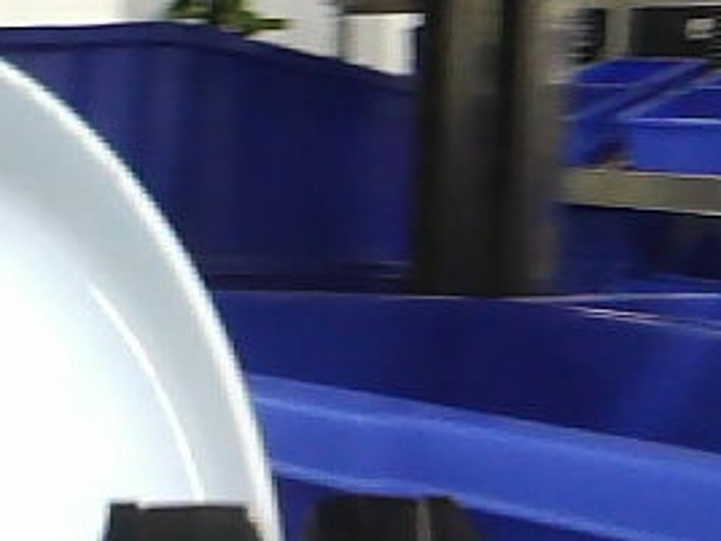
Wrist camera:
What's the 3D distance the point at x=501, y=539 to the point at x=496, y=343?
Answer: 56.7 cm
What's the 3D distance the point at x=437, y=197 to the point at x=431, y=187?
Answer: 0.9 cm
What's the 3D distance the point at x=407, y=103 to the point at x=6, y=528?
Answer: 89.8 cm
Along the viewing direction, how far away is the point at x=501, y=539?
Answer: 28.0 cm
How much further from the camera does the point at x=407, y=103 appear to be than the point at x=6, y=528?
Answer: 87.9 cm
